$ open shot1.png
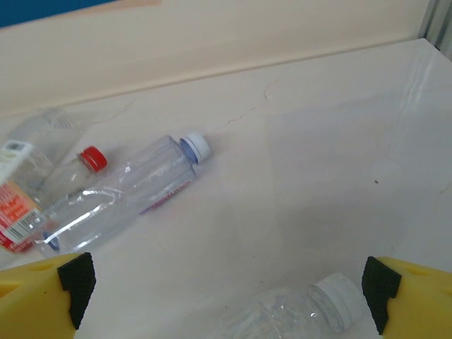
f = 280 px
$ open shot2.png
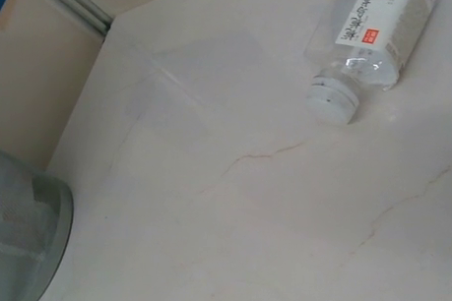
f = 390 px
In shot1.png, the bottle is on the left.
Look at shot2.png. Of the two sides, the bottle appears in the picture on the right.
